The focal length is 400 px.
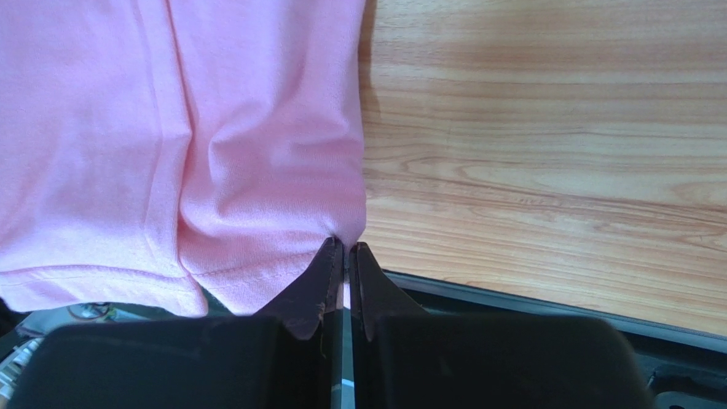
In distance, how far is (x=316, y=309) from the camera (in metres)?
0.082

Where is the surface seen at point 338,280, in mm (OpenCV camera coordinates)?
(-7, 20, 105)

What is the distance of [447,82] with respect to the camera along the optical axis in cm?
15.0

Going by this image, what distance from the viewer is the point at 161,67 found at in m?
0.159

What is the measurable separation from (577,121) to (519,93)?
0.023 m

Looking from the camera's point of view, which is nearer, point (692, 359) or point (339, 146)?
point (339, 146)

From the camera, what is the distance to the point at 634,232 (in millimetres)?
162

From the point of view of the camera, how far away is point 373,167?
0.616 feet

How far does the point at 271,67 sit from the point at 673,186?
153 mm

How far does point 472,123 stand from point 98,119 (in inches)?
6.47

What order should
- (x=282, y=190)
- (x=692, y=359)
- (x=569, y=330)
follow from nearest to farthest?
(x=569, y=330)
(x=282, y=190)
(x=692, y=359)

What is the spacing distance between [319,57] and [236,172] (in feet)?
0.175

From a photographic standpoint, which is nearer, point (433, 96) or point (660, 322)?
point (433, 96)

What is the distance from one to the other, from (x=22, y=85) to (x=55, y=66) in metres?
0.019

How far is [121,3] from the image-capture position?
0.154 metres

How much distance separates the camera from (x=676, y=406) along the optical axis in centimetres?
21.0

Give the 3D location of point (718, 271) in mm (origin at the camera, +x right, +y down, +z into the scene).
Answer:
(141, 27, 161)

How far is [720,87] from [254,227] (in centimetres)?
15.7

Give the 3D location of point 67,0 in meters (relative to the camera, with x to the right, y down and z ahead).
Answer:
(-0.123, -0.085, 0.158)

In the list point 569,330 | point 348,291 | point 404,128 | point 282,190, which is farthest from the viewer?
point 404,128

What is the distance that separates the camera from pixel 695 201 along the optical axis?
0.147 m

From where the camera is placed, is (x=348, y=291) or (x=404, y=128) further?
(x=404, y=128)

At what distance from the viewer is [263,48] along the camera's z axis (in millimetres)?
146
